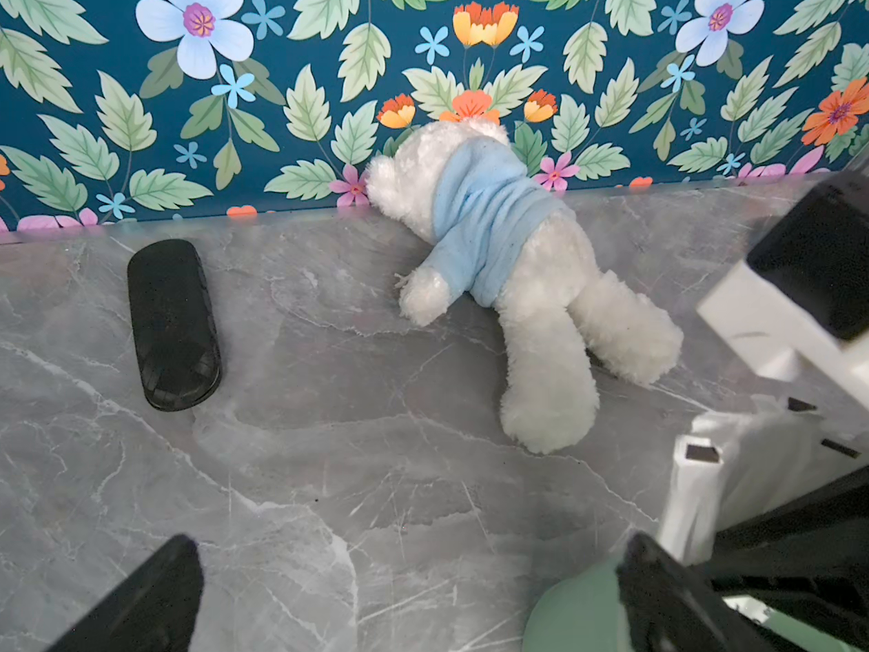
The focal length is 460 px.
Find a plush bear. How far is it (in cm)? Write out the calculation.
Location: (511, 251)
Endpoints: (396, 153), (594, 382)
Size in pixels = √((594 − 396)² + (382 − 153)²) = 303 px
Real size ≈ 25.7 cm
Depth = focal length × real size / size in pixels = 460 × 25.7 / 303 = 39.0 cm
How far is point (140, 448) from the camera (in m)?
0.35
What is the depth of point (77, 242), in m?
0.47
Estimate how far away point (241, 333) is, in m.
0.42
